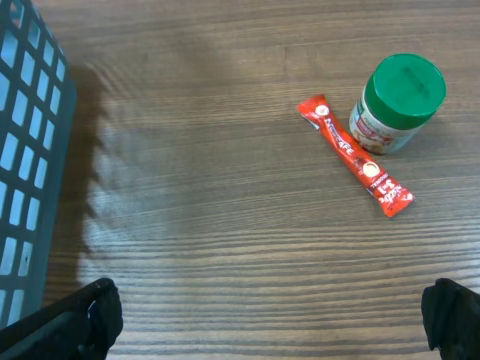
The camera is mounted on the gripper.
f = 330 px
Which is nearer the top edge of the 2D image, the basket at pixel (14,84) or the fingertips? The basket at pixel (14,84).
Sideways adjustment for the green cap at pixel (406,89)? Right: 4 in.
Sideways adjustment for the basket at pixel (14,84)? Left: 8 in.
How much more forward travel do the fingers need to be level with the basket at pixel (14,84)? 7 in.
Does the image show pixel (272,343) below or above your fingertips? Below.
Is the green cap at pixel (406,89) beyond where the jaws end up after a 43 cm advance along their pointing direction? No.
